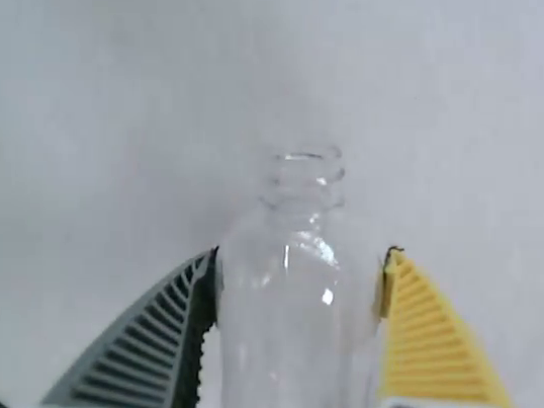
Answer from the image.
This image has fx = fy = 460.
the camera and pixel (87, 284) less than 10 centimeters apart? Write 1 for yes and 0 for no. 0
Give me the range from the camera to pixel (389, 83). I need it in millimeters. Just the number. 177
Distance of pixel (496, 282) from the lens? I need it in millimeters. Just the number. 181
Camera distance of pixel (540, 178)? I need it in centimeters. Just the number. 17
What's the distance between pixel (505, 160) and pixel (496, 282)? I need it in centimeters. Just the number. 5
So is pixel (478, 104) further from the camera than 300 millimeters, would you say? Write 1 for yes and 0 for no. 0
